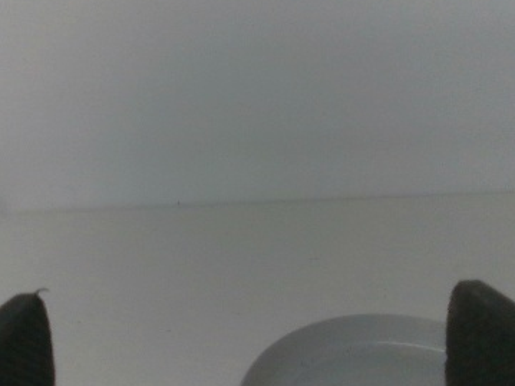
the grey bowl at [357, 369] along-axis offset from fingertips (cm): 24.1
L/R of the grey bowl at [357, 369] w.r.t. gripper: right
